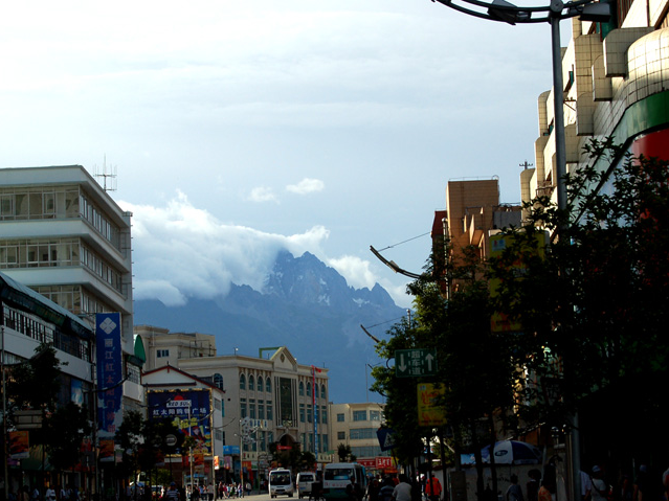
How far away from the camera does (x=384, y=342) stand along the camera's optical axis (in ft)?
198

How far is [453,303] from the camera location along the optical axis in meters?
32.3

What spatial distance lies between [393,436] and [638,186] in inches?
1739

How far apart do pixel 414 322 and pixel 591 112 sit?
61.1 ft

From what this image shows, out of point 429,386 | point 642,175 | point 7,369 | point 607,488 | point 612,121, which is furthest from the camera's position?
point 7,369

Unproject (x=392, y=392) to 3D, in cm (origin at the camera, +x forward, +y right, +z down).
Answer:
(5740, 290, 717)

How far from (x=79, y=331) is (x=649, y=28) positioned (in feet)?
186

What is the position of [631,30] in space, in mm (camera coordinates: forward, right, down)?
(30184, 7825, -5788)

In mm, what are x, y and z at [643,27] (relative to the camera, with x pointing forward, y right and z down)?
(30538, 8222, -5938)

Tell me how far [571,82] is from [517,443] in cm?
1568

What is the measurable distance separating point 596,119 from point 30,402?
95.6 feet

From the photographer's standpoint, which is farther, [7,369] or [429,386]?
[7,369]

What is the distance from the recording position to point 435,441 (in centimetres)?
6243

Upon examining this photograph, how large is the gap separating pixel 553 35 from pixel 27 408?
122 feet

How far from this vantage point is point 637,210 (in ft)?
57.8

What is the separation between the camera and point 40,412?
50073 mm

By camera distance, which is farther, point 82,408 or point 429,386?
point 82,408

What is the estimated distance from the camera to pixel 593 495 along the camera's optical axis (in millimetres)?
24800

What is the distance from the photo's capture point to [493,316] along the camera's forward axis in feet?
84.1

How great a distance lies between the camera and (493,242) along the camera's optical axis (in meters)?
38.5

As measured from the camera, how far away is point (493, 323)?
2343 centimetres

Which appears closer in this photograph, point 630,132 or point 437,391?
point 630,132

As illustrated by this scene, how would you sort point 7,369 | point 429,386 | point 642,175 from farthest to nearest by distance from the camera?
point 7,369 → point 429,386 → point 642,175
